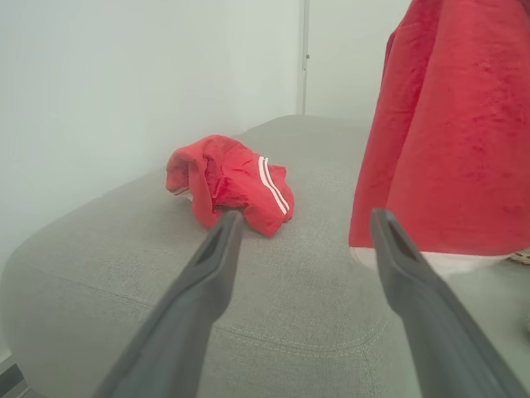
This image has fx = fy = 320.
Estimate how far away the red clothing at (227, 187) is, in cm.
38.8
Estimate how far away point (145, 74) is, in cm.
74.7
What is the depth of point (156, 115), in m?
0.814
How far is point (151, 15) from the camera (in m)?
0.721
